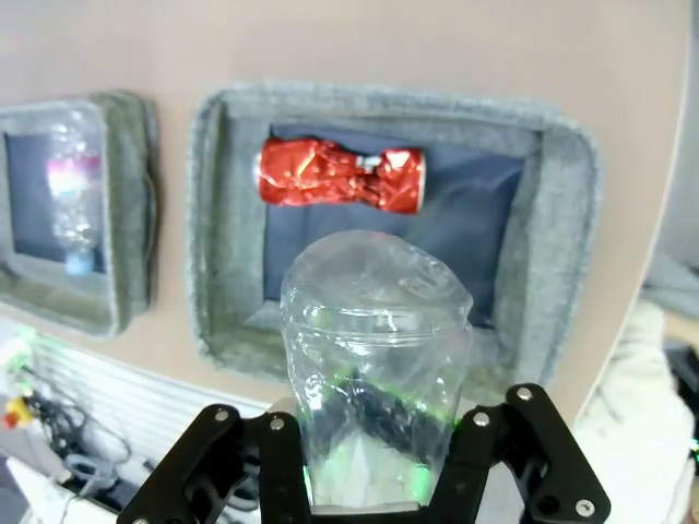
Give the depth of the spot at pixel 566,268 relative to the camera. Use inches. 9.9 in from the camera.
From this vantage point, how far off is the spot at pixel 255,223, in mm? Looks like 339 mm.
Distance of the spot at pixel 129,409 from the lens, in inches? 26.3 in.
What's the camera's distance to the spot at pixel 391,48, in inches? Roughly 11.1 in from the viewpoint.
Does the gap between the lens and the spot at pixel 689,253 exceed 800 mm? Yes.
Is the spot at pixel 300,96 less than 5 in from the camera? No.
